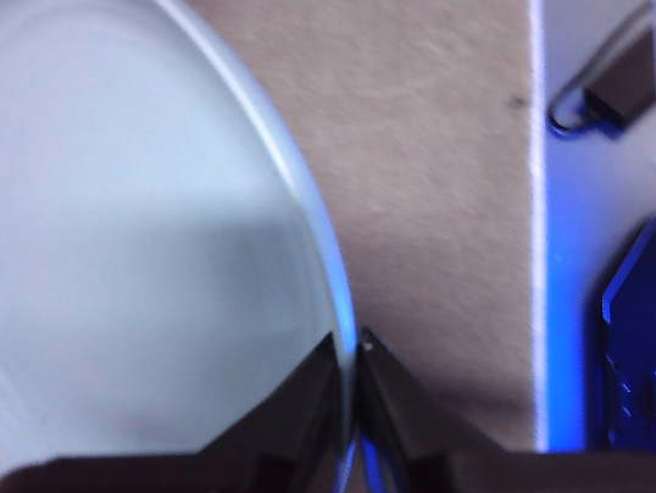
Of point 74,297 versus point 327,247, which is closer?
point 327,247

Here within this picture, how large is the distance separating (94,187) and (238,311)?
5.5 cm

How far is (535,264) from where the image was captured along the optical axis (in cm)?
23.0

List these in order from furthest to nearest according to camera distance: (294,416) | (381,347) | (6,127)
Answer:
(6,127)
(381,347)
(294,416)

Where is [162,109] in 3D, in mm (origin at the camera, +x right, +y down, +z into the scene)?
(-41, -34, 138)

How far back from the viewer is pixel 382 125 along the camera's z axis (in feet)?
0.88

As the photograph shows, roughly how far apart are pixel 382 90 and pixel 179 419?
7.02 inches

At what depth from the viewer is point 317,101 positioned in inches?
11.19

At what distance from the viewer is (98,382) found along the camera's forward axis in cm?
18.6

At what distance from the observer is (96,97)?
14.7 cm

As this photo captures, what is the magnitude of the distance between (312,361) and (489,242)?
14.9 centimetres

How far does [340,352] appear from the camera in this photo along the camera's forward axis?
0.384 feet

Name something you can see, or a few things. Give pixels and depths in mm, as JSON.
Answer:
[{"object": "blue plate", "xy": [123, 211], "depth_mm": 160}]

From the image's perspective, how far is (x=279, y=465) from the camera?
67 millimetres

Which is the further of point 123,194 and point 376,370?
point 123,194

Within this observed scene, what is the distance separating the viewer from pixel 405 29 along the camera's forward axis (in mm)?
274

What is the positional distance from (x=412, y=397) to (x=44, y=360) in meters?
0.15

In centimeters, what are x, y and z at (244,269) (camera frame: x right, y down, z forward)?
(-2.2, 0.6, 14.6)
